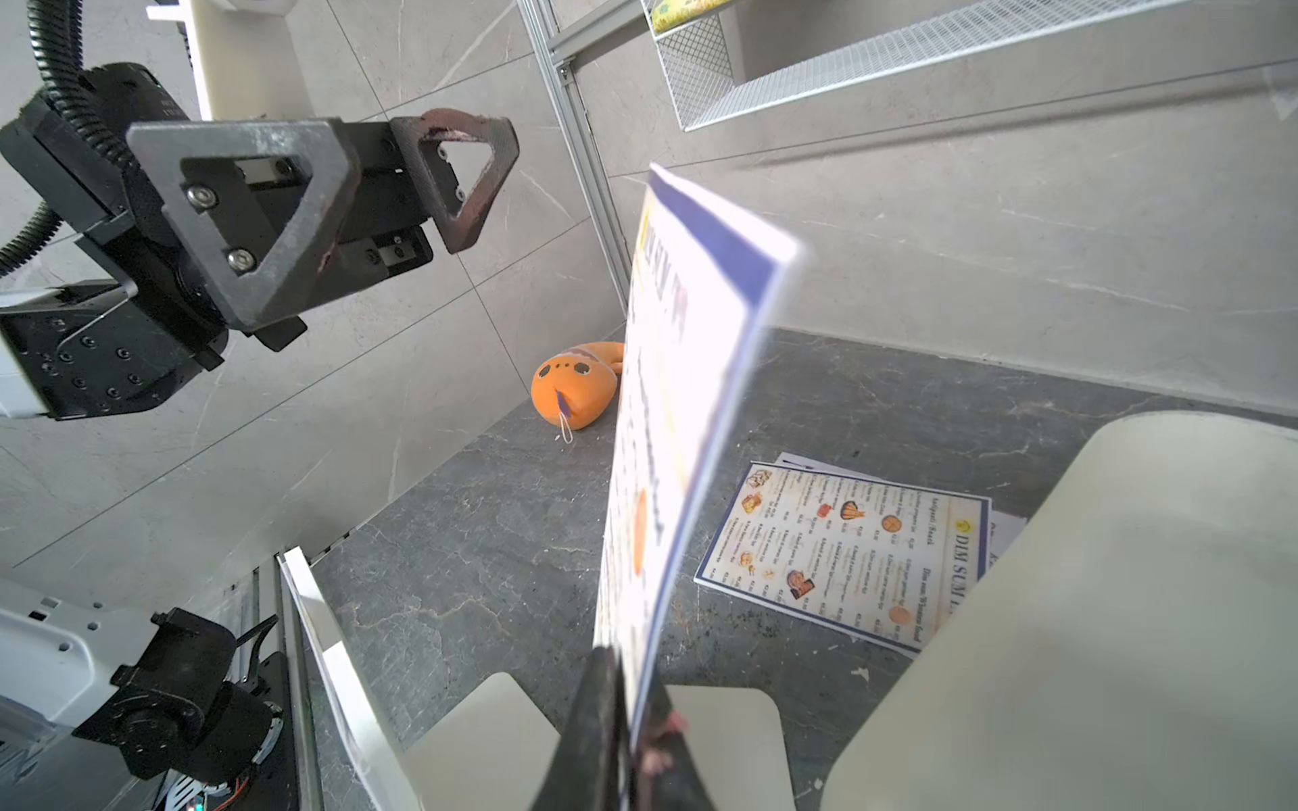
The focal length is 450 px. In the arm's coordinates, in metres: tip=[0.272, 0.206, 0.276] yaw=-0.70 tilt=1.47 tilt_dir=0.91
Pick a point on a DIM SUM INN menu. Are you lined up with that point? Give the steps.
DIM SUM INN menu: at (862, 555)
Where the gripper would land if lowered straight down: (628, 665)
Gap right in the picture ≈ 0.121 m
Gap up in the picture ≈ 0.199 m
Picture right, in the arm's axes = (cos(yaw), sin(yaw)) = (cos(-0.70), sin(-0.70)) = (0.765, -0.644)
Picture up, in the arm's axes = (-sin(yaw), cos(yaw)) = (0.644, 0.765)
Move = gap right × picture right + gap up × picture up = 0.121 × (0.765, -0.644) + 0.199 × (0.644, 0.765) = (0.221, 0.074) m
New position = tip + move = (0.272, 0.206) + (0.221, 0.074) = (0.493, 0.280) m
Distance to move = √(0.221² + 0.074²) = 0.233 m
Lined up (within 0.02 m)? 0.233 ≥ 0.02, so no
